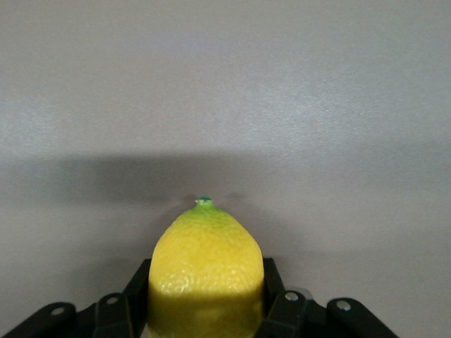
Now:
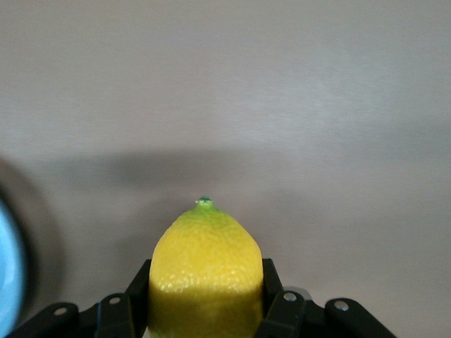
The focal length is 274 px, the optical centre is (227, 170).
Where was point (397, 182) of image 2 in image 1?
[295, 157]
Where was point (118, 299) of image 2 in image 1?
on the gripper
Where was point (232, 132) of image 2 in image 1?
[71, 78]
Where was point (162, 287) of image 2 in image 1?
moved
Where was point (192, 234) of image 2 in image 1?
moved
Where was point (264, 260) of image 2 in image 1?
on the gripper
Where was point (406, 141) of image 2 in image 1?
[306, 102]
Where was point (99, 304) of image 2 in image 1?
on the gripper
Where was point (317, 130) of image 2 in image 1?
[186, 81]
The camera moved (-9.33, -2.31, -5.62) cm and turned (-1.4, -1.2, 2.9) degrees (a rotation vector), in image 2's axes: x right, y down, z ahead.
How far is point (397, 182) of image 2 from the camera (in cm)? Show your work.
Same point in image 1: (295, 157)
Lens distortion: small
Corrected for the turn = (295, 157) rotated by (1.4, 1.2, -2.9) degrees = (300, 147)
Disparity in x = 300 − 397 = -97 px
Pixels from centre = 300 − 227 = 73 px
Depth = (focal length × move right − pixels from centre × move ahead) / disparity = (274 × (-9.33) − 73 × (-5.62)) / (-97) = (-2556.42 − (-410.26)) / (-97) = -2146.16 / (-97) = 22.1 cm
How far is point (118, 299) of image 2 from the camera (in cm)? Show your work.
Same point in image 1: it moves with the camera, so can't triangulate
Depth by eye ≈ 11.3 cm
